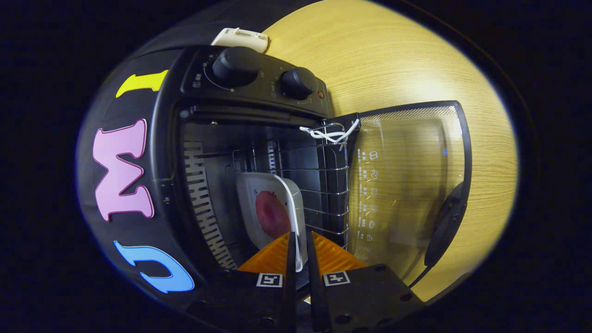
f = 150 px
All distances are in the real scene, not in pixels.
The straight-line distance between the spot at (382, 245) and the spot at (360, 252) is 0.036 m.
Looking at the spot at (335, 70) and the spot at (382, 245), what sits nearer the lens is the spot at (382, 245).
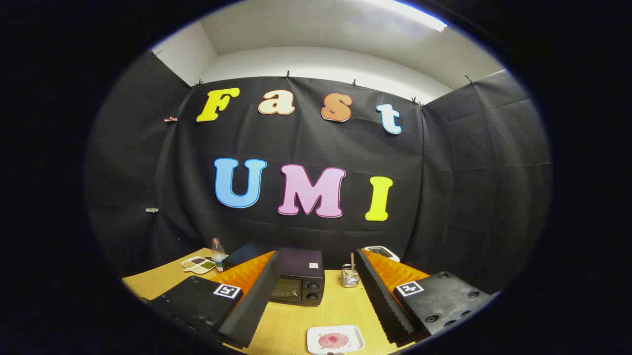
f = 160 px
The straight-line distance between the spot at (253, 220) and the spot at (249, 190) is 0.191 m.
